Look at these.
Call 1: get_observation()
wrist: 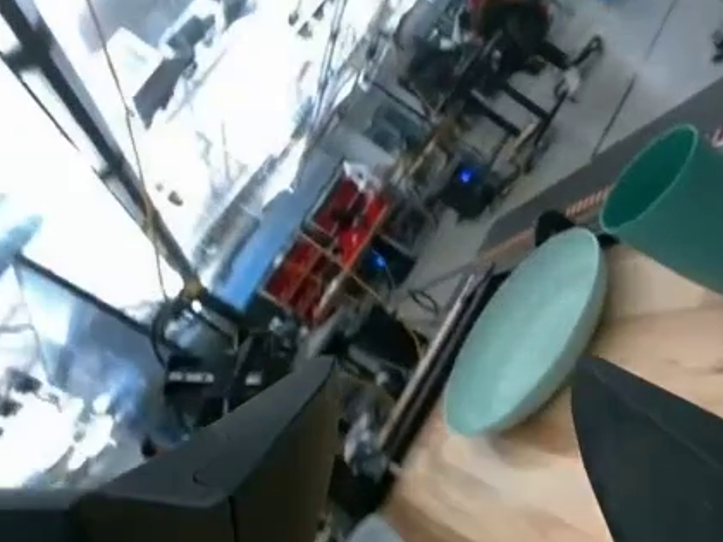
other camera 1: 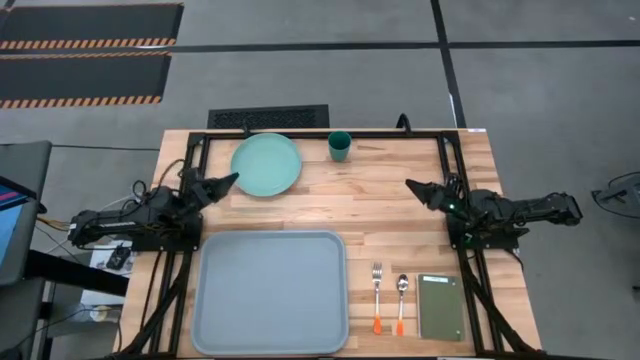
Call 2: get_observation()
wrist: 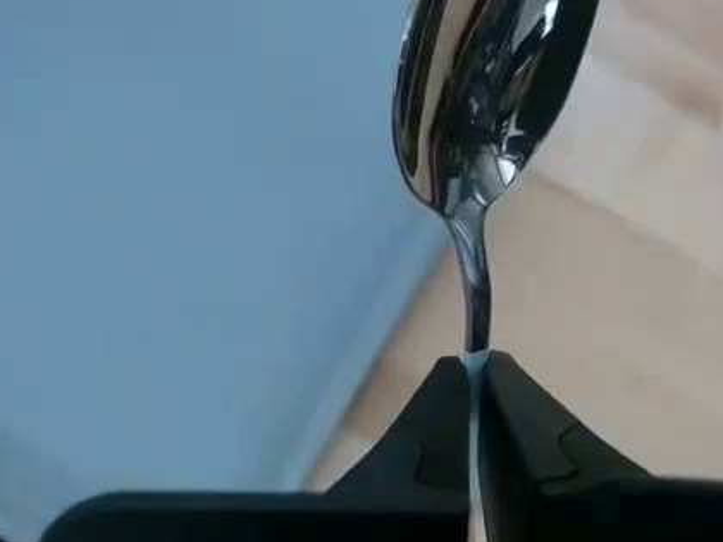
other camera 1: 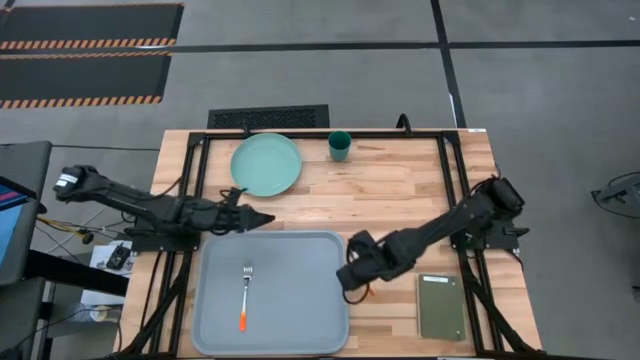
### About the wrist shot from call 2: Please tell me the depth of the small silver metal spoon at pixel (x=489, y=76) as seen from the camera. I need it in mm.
91 mm

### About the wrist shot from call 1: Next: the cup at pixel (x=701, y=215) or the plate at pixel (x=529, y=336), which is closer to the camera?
the cup

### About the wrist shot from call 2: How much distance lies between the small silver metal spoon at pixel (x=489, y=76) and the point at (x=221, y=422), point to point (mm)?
203 mm

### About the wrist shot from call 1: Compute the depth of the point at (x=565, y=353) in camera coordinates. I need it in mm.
462 mm

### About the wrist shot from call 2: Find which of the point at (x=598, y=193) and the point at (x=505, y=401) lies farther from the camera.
the point at (x=598, y=193)

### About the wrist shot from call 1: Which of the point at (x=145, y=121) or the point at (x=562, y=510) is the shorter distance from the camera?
the point at (x=562, y=510)

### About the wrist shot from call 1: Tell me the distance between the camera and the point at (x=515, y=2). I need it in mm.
4920 mm

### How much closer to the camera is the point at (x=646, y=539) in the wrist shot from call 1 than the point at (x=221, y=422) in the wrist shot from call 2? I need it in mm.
173 mm

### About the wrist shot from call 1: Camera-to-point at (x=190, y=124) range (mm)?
4597 mm

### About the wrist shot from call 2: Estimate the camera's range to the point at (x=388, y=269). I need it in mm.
220 mm

